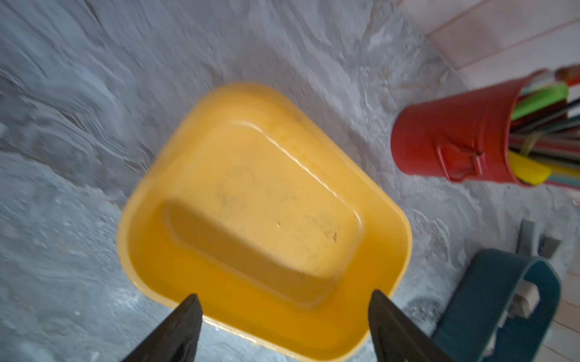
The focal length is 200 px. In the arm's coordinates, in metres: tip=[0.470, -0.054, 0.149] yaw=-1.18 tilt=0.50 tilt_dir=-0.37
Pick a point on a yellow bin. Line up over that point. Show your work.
Yellow bin: at (258, 224)
Spot straight below the gripper: (242, 221)
Gap right in the image ≈ 0.017 m
Gap up in the image ≈ -0.005 m
Image right, in the arm's axes = (cos(yaw), sin(yaw)) = (cos(-1.18), sin(-1.18)) = (0.381, -0.925)
Image up, in the arm's axes = (-sin(yaw), cos(yaw)) = (0.925, 0.381)
Move = gap right · image right + gap up · image up = 0.017 · (0.381, -0.925) + (-0.005) · (0.925, 0.381) = (0.002, -0.018) m
New position = tip + move = (0.470, -0.054) + (0.002, -0.018) = (0.472, -0.072) m
Length of the move = √(0.002² + (-0.018)²) = 0.018 m
Lined up already (within 0.02 m)? 0.018 < 0.02, so yes
